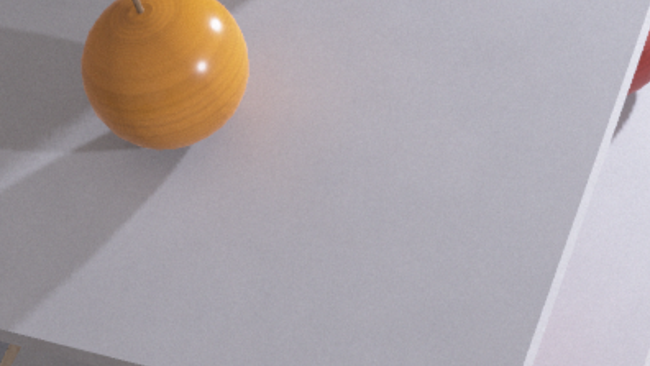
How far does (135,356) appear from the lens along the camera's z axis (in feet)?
1.52

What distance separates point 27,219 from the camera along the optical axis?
51.6cm

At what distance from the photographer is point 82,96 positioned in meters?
0.55

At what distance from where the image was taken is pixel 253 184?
50.1 cm

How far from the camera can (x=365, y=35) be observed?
538 mm

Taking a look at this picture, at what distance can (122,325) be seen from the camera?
0.47 metres
